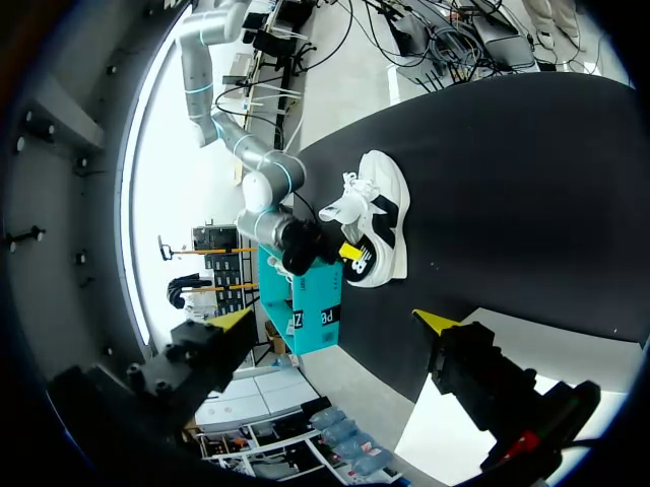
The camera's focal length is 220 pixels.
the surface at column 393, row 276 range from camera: 424 mm.
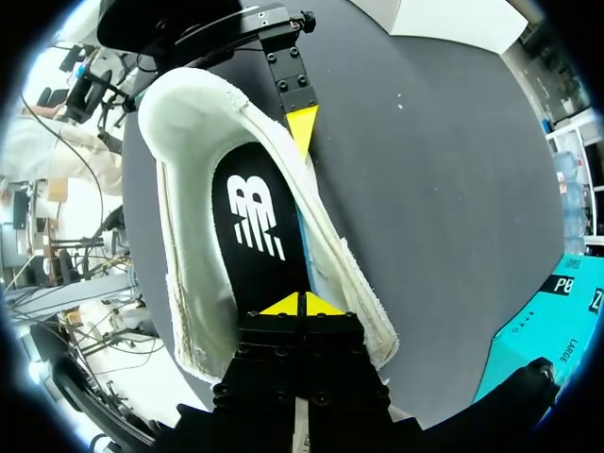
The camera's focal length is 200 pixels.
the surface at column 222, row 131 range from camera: 90 mm.
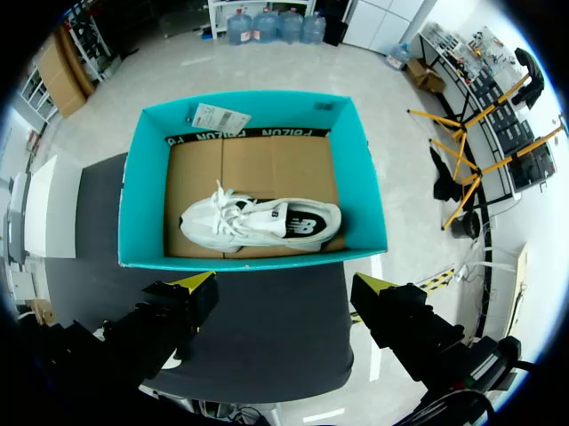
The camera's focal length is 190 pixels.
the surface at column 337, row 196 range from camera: 405 mm.
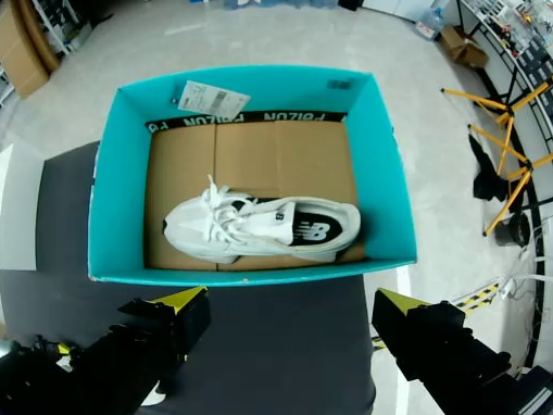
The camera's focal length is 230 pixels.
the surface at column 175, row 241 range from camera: 320 mm.
